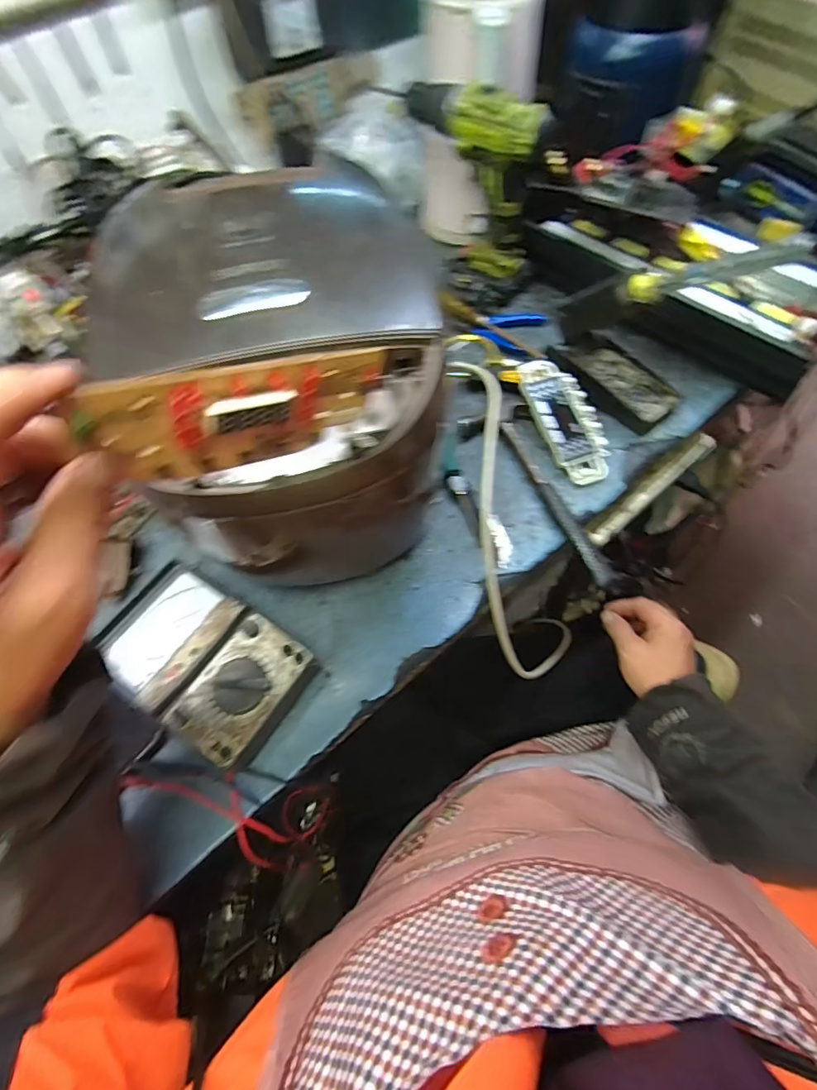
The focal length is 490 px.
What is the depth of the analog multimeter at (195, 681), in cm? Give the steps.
Opposite edges: (249, 608), (133, 760)
Physical size ~ 16.8 cm
Size in the image = sqrt((249 - 133)**2 + (760 - 608)**2) = 191 px
Depth = focal length * physical size / size in the image = 490 * 16.8 / 191 = 43.1 cm
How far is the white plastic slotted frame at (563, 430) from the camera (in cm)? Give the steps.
Opposite edges: (536, 359), (597, 483)
Physical size ~ 15.6 cm
Size in the image = sqrt((597 - 536)**2 + (483 - 359)**2) = 138 px
Depth = focal length * physical size / size in the image = 490 * 15.6 / 138 = 55.4 cm
